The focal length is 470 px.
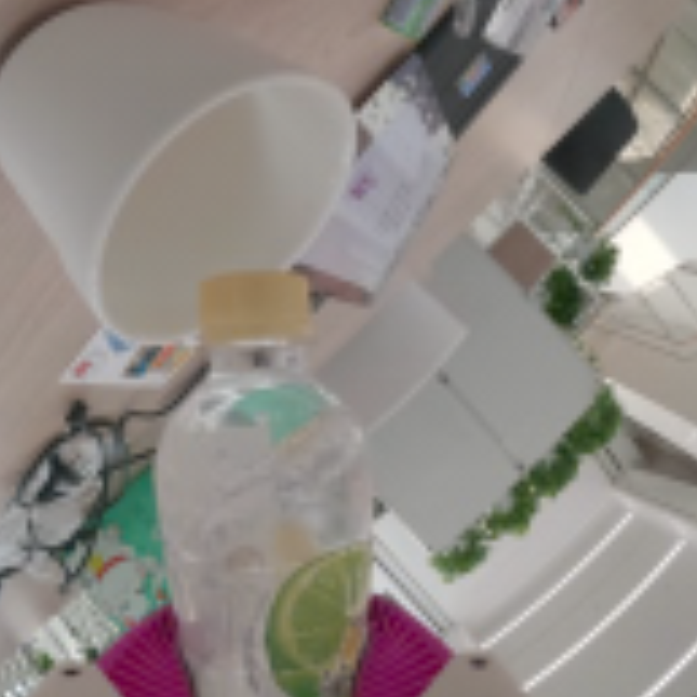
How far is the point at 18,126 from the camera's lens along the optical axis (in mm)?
100

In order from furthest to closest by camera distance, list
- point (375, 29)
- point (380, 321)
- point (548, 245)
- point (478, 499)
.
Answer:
point (548, 245)
point (478, 499)
point (380, 321)
point (375, 29)

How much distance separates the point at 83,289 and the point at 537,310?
9.832 feet

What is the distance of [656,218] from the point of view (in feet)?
12.476

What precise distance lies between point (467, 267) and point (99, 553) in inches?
107.25

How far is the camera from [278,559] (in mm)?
96

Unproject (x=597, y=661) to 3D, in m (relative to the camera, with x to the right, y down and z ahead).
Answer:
(3.824, 4.208, 4.899)

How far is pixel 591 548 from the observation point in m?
6.942

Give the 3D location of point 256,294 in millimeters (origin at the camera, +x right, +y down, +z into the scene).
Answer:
(-21, -13, 109)

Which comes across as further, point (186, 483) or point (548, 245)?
point (548, 245)

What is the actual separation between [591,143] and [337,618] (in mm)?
1579

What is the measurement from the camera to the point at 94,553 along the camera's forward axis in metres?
0.513

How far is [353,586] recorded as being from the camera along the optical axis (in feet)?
0.347

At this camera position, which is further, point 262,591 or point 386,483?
point 386,483

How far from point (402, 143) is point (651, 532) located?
8154mm

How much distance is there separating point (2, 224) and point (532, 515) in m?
3.177

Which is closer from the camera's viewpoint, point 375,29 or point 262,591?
point 262,591

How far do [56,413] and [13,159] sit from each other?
0.881ft

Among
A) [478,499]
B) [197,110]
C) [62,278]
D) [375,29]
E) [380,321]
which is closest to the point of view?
[197,110]

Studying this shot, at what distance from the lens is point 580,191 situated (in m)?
1.310

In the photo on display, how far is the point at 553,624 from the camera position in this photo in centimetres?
613.5

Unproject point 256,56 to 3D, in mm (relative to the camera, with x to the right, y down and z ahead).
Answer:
(-19, -74, 100)

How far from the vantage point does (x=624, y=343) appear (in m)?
5.932
